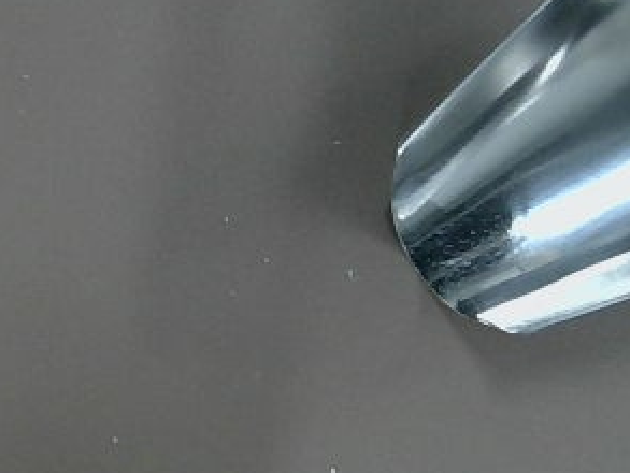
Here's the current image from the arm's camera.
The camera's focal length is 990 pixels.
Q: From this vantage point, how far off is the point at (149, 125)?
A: Approx. 32.3 cm.
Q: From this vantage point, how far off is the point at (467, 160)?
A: Approx. 30.4 cm.
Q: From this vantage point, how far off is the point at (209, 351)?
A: Approx. 31.5 cm.
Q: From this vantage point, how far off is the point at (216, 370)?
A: Approx. 31.4 cm.
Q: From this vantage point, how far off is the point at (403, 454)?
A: Approx. 31.1 cm.
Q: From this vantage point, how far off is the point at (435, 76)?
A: Approx. 32.4 cm.
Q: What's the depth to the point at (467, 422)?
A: Approx. 31.2 cm.
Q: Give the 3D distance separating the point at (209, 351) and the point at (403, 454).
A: Approx. 6.9 cm.
